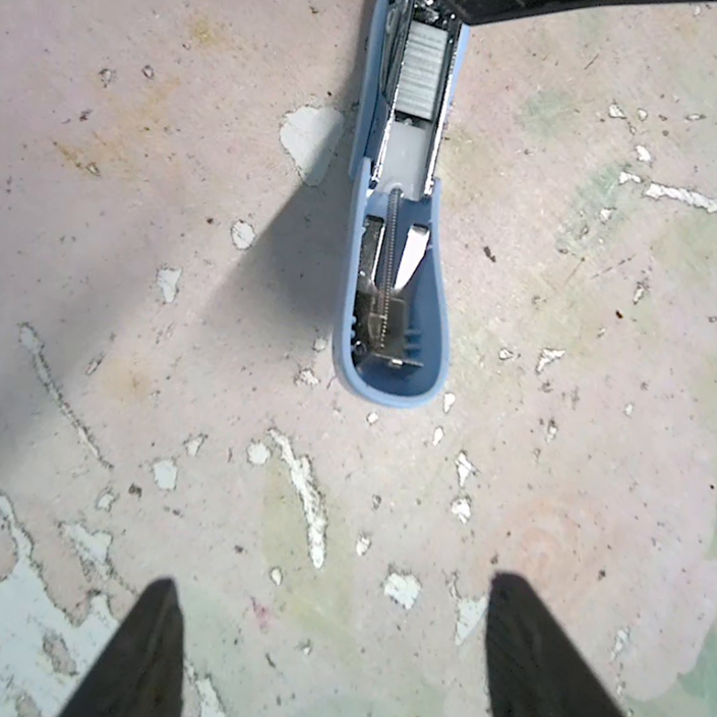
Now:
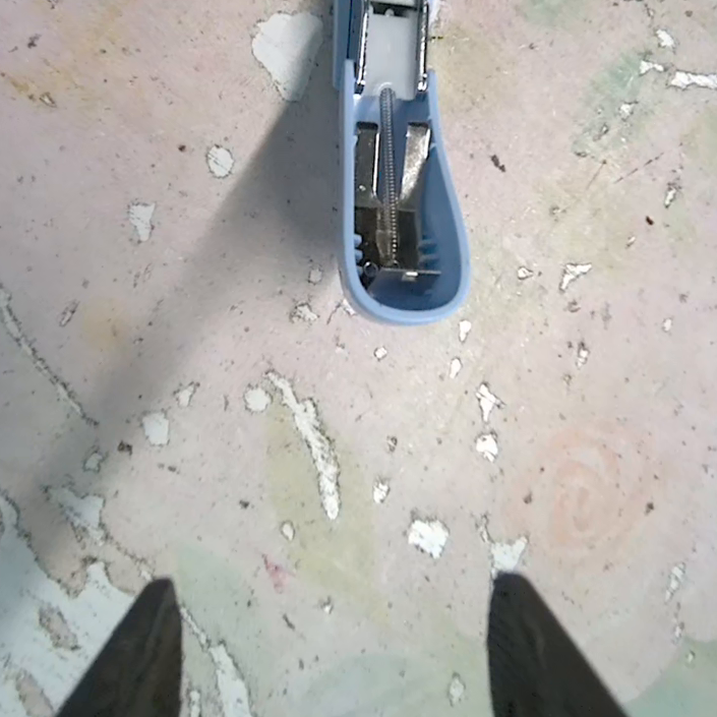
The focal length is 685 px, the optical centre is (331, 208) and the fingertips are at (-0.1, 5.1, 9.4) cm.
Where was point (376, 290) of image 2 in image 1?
[364, 371]
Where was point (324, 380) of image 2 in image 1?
[320, 440]
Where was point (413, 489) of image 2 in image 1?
[392, 545]
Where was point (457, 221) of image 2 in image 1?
[442, 312]
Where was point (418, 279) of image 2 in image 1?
[401, 366]
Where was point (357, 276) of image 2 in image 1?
[350, 355]
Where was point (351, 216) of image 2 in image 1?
[352, 299]
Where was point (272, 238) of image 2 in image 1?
[283, 307]
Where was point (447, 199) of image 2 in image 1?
[436, 294]
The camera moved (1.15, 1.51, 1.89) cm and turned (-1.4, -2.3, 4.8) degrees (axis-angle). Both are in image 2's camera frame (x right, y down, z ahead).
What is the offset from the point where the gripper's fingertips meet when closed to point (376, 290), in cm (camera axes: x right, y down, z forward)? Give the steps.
In image 1: (364, 371)
Lens distortion: small, but non-square pixels can throw off triangulation
Depth ≈ 15.2 cm
Right of the camera = (x - centre x) × depth / focal length = (376 - 331) × 15.2 / 685 = 1.0 cm
Down from the camera = (y - centre y) × depth / focal length = (290 - 208) × 15.2 / 685 = 1.8 cm
From the fingertips = (right, down, depth) - fingertips = (1.0, 1.8, 15.2) - (-0.1, 5.1, 9.4) = (1.1, -3.3, 5.8) cm
Between the fingers? no
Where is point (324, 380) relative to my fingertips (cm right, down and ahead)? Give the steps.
In image 1: (320, 440)
Lens distortion: small
Corrected for the turn = (320, 440) rotated by (1.4, 2.3, -4.8) degrees = (366, 421)
Parallax in x = 366 - 324 = 42 px
Pixels from centre = 366 - 331 = 35 px
Depth = (focal length × move right - pixels from centre × move ahead) / parallax = (685 × 1.15 - 35 × 1.89) / 42 = (787.75 - 66.15) / 42 = 721.6 / 42 = 17.2 cm
Right of the camera ≈ -0.2 cm
Down from the camera ≈ 4.0 cm
From the fingertips = (right, down, depth) - fingertips = (-0.2, 4.0, 17.2) - (-0.1, 5.1, 9.4) = (-0.1, -1.1, 7.8) cm
Between the fingers? no
